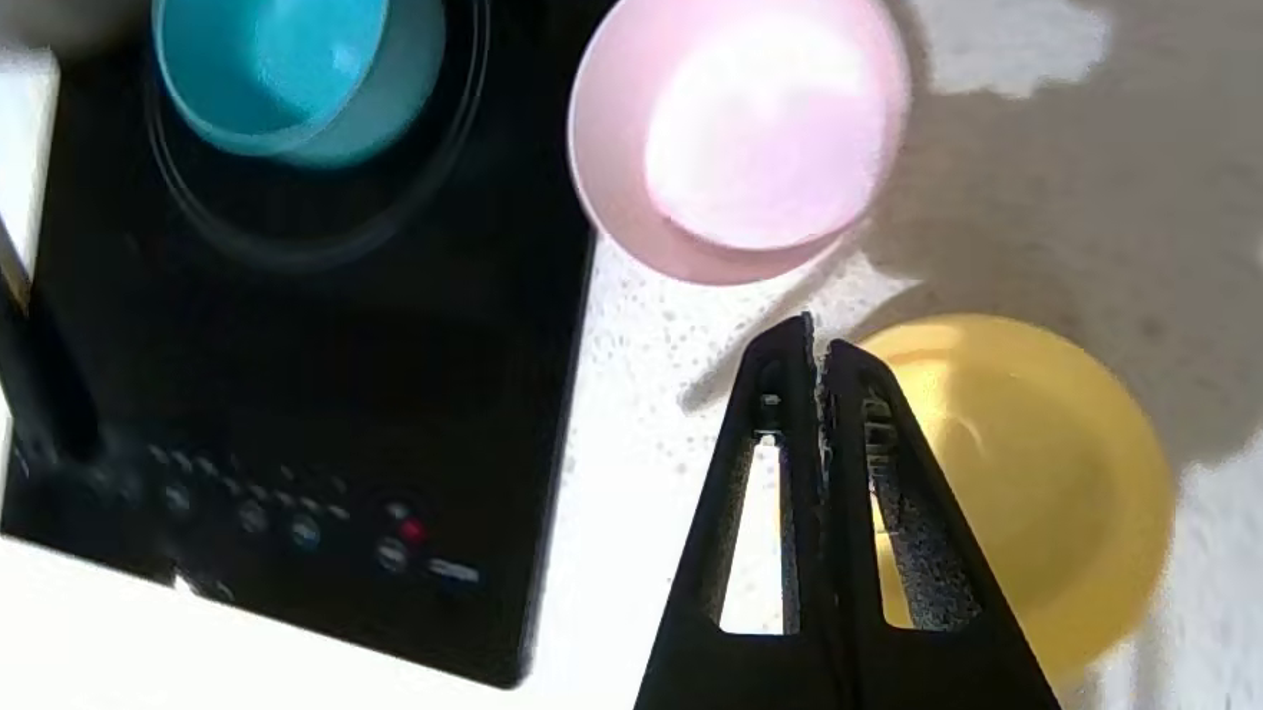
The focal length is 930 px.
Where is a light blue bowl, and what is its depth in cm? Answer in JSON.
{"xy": [281, 12], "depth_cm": 41.6}
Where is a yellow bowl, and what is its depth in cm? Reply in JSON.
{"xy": [1032, 482], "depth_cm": 29.5}
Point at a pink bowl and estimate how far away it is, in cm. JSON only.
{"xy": [737, 111], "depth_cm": 36.1}
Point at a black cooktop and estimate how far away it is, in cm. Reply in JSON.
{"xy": [303, 370], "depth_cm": 41.9}
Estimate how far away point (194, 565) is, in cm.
43.7
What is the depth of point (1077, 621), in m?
0.27
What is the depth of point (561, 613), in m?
0.39
